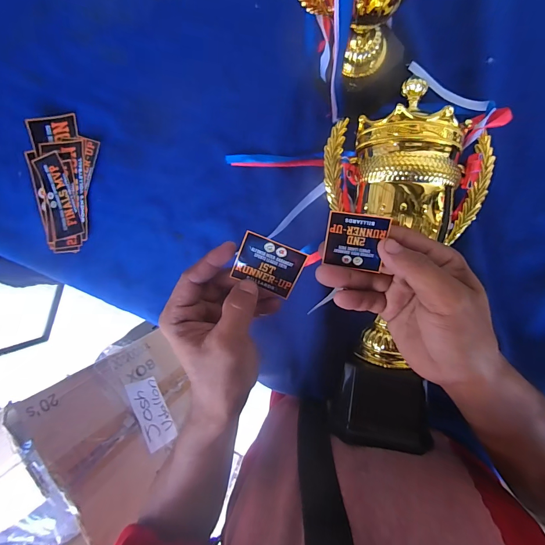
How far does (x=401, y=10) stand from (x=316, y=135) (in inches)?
6.64

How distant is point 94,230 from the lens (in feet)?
1.505

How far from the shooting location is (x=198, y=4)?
40.0cm

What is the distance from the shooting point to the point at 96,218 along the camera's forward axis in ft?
1.497

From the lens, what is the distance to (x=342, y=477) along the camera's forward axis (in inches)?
11.29

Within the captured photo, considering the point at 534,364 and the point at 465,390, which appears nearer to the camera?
the point at 465,390

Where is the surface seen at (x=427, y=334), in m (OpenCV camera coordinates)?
(0.108, 0.042, 0.228)

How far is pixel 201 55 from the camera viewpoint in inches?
16.15

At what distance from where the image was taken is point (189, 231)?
0.421m

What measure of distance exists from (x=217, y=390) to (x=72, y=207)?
36.4 cm

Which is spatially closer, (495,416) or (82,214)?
(495,416)

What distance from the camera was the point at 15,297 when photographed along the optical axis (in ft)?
3.101

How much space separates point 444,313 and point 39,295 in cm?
113.3

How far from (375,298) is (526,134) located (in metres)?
0.276

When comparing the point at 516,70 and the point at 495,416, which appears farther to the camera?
the point at 516,70

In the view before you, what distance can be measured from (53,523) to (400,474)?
0.549 meters

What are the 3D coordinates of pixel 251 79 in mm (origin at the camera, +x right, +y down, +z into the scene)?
(-27, -254, 405)

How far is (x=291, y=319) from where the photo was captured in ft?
1.370

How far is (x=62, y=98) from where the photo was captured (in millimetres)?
445

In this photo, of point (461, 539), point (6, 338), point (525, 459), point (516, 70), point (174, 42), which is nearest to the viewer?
point (461, 539)

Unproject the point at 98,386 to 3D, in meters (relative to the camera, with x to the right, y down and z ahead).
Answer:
(-0.281, 0.180, 0.549)

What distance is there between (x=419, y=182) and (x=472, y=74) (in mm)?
165

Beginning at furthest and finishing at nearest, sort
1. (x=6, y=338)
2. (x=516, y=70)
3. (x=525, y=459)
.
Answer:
1. (x=6, y=338)
2. (x=516, y=70)
3. (x=525, y=459)
